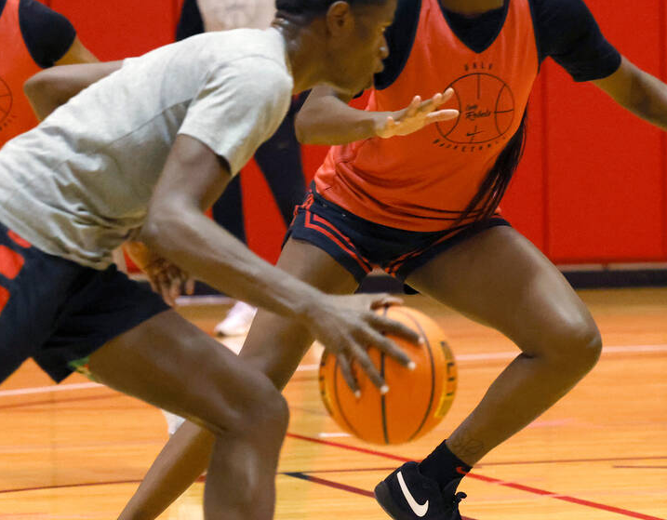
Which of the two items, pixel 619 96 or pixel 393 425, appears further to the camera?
pixel 619 96

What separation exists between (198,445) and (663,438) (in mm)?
4425

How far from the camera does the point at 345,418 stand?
615 cm

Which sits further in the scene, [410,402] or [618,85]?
[618,85]

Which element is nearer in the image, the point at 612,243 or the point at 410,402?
the point at 410,402

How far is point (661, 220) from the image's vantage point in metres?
19.7

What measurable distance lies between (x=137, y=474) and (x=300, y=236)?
263 centimetres

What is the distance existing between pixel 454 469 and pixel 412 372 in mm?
1239

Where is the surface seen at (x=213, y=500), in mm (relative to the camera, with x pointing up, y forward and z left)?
(-425, 5202, 212)

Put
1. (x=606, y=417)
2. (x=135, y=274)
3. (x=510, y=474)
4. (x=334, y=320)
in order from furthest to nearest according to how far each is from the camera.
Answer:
(x=135, y=274)
(x=606, y=417)
(x=510, y=474)
(x=334, y=320)

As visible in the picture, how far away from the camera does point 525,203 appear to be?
19.4 m

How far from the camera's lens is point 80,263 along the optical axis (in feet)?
17.6

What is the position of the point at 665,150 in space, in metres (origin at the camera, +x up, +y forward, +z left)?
(0.74, 19.74, -2.24)

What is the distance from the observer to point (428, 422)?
608 cm

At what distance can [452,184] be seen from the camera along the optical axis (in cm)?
729

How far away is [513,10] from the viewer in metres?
7.25

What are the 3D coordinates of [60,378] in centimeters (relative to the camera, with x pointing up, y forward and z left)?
(-23, 574, 53)

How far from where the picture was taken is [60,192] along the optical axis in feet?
17.5

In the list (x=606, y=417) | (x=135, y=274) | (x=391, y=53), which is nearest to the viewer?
(x=391, y=53)

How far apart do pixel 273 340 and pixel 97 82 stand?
3.04 feet

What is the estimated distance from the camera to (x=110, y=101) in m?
5.39

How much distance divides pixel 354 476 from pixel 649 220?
34.0ft

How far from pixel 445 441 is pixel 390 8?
1991 mm
